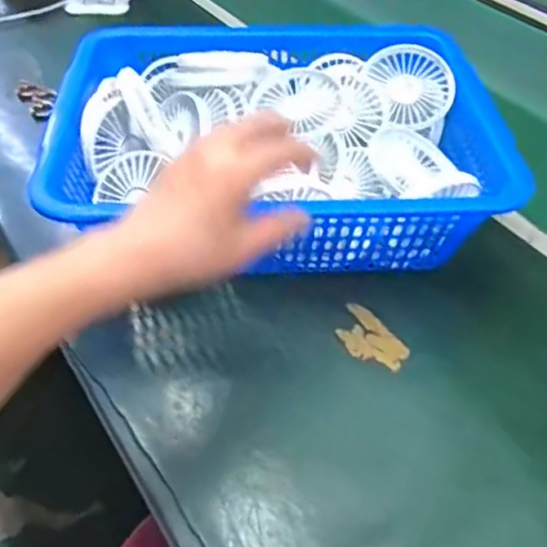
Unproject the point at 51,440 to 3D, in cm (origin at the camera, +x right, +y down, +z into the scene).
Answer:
(-44.8, 33.6, 117.8)

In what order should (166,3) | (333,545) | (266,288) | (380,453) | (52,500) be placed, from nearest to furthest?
(333,545) < (380,453) < (266,288) < (166,3) < (52,500)

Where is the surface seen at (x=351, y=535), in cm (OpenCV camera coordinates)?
(5.0, 16.7, 37.4)

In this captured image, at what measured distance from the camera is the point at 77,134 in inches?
19.50

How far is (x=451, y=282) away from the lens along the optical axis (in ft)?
1.69

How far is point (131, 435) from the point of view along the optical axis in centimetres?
41.8

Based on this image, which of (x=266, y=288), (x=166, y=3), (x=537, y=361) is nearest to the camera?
(x=537, y=361)

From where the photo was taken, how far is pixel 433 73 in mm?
556

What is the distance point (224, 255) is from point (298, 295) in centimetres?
19.2

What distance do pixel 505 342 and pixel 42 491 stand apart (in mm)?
988

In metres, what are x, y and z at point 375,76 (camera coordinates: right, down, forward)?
(0.099, -0.191, 0.561)

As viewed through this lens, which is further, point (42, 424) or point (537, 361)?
point (42, 424)

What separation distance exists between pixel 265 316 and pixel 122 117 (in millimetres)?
213

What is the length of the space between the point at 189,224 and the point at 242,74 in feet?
0.99

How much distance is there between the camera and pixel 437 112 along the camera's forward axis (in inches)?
21.59

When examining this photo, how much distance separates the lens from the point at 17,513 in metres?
1.10

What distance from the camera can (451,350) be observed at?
0.47 m

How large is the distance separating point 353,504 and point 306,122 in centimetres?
32.0

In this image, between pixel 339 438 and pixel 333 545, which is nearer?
pixel 333 545

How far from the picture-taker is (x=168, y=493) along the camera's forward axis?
1.286ft

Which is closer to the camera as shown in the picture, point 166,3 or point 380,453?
point 380,453

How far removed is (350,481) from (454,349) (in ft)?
0.46

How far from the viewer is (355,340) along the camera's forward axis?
1.567 ft
